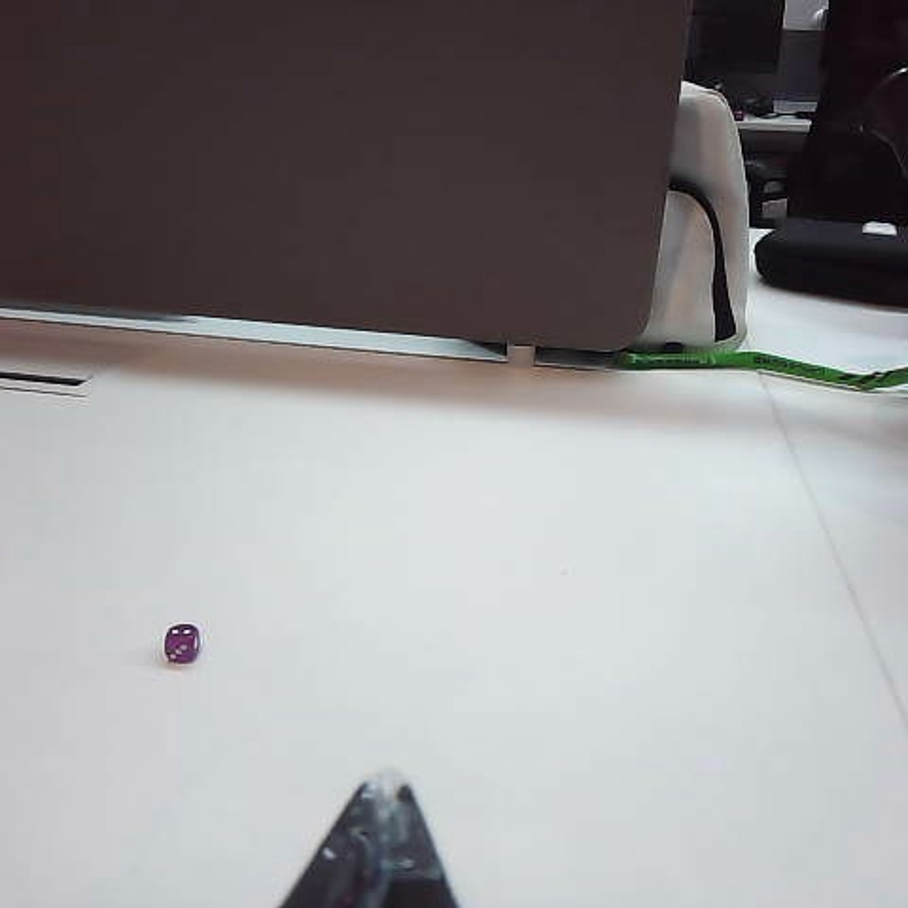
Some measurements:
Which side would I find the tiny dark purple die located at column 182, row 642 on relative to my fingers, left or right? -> left
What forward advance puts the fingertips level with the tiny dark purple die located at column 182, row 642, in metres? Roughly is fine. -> 0.20
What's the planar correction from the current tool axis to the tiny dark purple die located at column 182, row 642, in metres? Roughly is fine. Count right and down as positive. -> -0.11, 0.18
